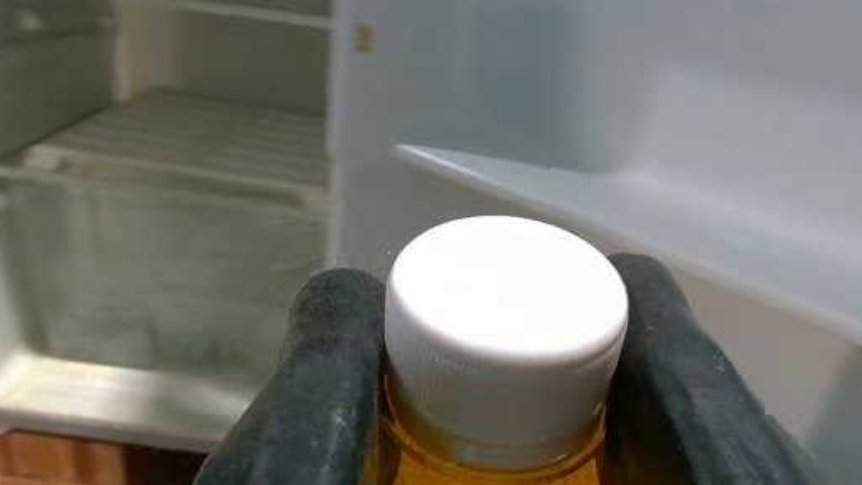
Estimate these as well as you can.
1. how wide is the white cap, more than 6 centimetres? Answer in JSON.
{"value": false}
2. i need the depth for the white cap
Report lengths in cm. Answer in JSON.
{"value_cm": 7.2}
